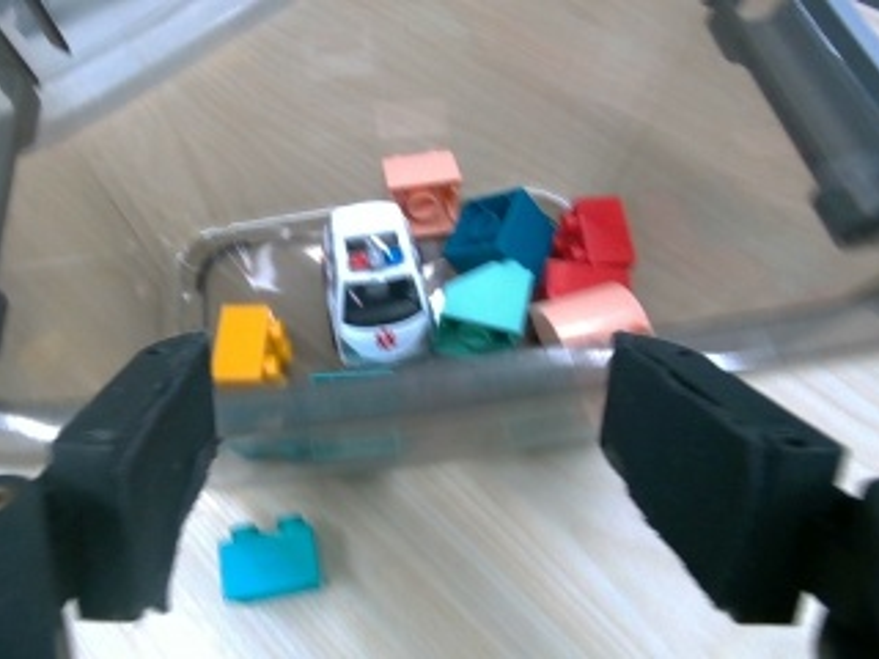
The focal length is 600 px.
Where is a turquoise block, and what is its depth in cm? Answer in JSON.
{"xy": [267, 561], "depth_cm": 19.5}
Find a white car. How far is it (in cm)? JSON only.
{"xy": [377, 281], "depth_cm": 22.8}
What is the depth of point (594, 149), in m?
0.304
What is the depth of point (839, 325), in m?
0.117
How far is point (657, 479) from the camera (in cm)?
8.2
